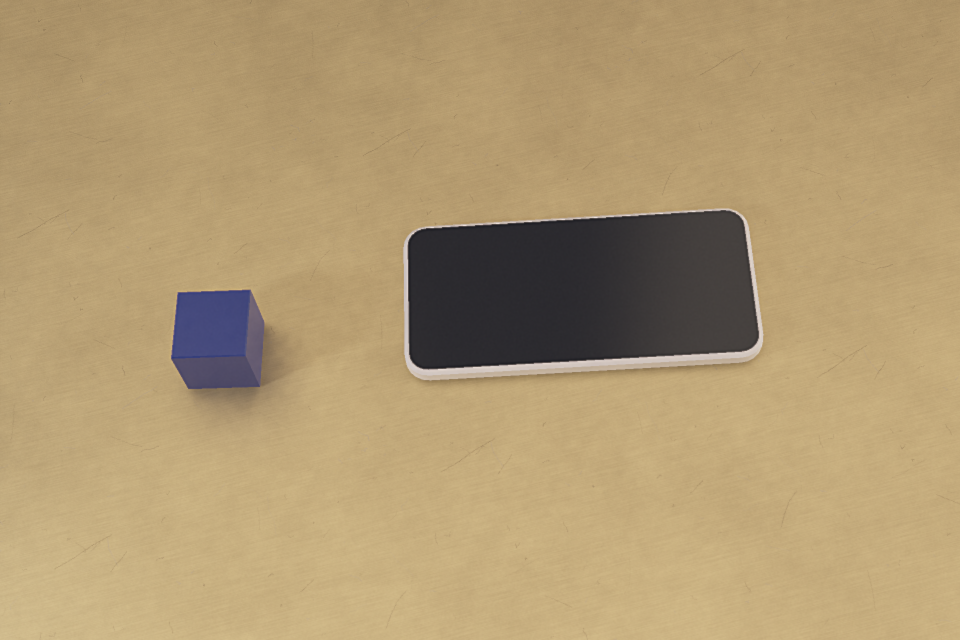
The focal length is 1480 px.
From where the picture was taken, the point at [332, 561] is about 0.61 m away.
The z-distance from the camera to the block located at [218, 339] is 0.62 m.
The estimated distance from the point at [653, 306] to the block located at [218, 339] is 0.19 m.
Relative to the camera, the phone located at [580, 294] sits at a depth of 0.65 m.
